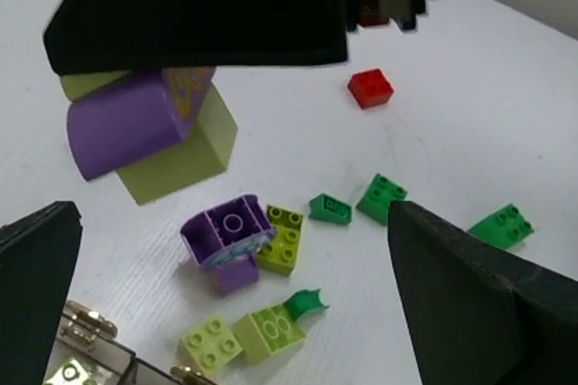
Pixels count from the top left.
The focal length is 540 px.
Query: I wonder which is closer to the gripper fingertips, the yellow-green brick @ (201, 155) or the yellow-green square lego @ (211, 345).
Result: yellow-green brick
Query: If you want to line up with the purple brick @ (143, 114), is it a left or a right move?
Result: left
Query: find the forward offset of the purple brick @ (143, 114) from the fingertips along the tool axis
Answer in centimetres. Number only.
Result: 1.2
